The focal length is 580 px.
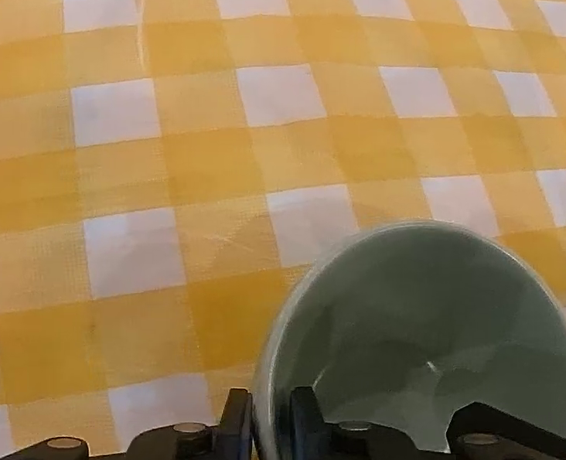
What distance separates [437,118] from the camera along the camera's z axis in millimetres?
230

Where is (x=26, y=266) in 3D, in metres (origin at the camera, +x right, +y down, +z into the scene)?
(-0.080, 0.011, 0.167)

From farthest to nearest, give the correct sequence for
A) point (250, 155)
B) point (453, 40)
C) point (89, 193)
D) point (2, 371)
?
point (453, 40), point (250, 155), point (89, 193), point (2, 371)

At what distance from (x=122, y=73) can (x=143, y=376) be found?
4.33 inches

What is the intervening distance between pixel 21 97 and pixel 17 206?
0.141 ft

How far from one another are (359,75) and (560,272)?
0.115 meters

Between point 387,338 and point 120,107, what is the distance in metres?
0.120

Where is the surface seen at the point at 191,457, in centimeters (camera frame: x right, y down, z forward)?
(-1.6, 4.0, 9.7)

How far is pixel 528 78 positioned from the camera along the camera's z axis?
0.845 ft

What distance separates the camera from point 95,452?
0.496 ft

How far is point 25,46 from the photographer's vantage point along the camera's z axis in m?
0.198

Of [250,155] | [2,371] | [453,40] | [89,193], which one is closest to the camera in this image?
[2,371]

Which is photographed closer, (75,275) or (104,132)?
(75,275)

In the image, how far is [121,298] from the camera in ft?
0.561

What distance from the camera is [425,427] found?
0.170 metres

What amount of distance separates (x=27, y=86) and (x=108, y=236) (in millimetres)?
68

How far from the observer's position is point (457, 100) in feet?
0.780

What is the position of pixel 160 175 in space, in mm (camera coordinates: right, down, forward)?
(-41, -19, 190)

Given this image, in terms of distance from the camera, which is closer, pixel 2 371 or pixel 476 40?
pixel 2 371

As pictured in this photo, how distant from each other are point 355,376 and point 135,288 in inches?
2.85

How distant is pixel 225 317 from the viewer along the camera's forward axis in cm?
17.7

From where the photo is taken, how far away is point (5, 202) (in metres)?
0.173

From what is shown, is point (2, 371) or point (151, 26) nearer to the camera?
point (2, 371)
